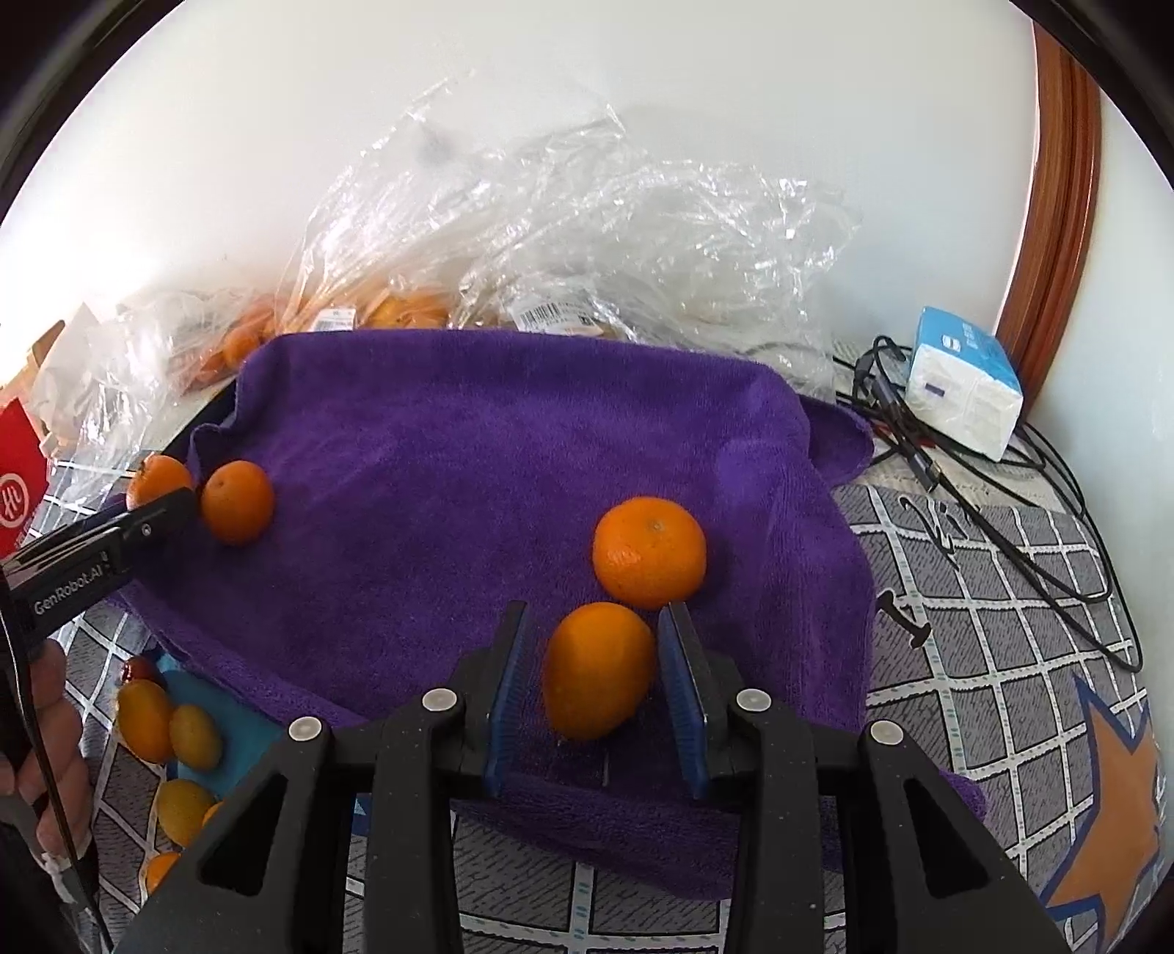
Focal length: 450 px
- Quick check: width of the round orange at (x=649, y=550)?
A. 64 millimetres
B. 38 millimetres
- B.
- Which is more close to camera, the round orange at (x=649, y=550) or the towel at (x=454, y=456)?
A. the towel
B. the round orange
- B.
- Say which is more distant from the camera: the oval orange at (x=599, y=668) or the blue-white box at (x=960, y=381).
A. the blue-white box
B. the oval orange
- A.
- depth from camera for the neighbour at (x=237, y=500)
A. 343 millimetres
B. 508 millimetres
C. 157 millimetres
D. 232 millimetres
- C.
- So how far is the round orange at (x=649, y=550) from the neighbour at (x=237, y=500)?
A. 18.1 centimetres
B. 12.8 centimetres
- A.
